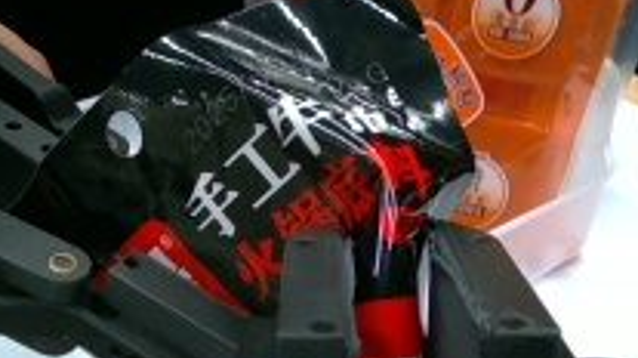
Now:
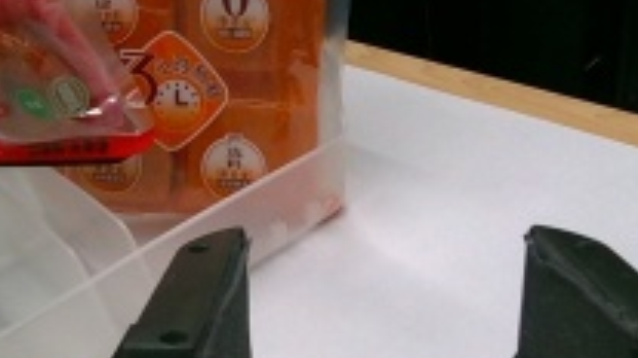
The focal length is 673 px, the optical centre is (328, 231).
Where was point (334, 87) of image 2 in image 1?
[606, 114]
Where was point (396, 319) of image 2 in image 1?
out of view
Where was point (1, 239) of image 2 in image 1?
hidden
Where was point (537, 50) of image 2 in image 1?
out of view
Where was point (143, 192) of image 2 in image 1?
hidden
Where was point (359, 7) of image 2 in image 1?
out of view
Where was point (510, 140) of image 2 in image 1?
out of view
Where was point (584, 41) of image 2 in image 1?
out of view
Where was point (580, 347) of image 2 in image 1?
on the gripper
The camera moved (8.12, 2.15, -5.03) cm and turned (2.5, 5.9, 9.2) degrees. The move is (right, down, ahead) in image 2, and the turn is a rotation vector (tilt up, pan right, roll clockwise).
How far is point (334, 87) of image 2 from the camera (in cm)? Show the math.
Match in image 1: (606, 114)
Lens distortion: small
Corrected for the turn = (606, 114) rotated by (-2.5, -5.9, -9.2) degrees = (508, 112)
Disparity in x = 508 − 334 = 174 px
Pixels from centre = 508 − 328 = 180 px
Depth = (focal length × move right − pixels from centre × move ahead) ÷ disparity = (673 × 8.12 − 180 × (-5.03)) ÷ 174 = (5464.76 − (-905.4)) ÷ 174 = 6370.16 ÷ 174 = 36.6 cm
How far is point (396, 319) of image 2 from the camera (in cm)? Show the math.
Match in image 1: out of view, so can't triangulate
Depth by eye ≈ 31.2 cm
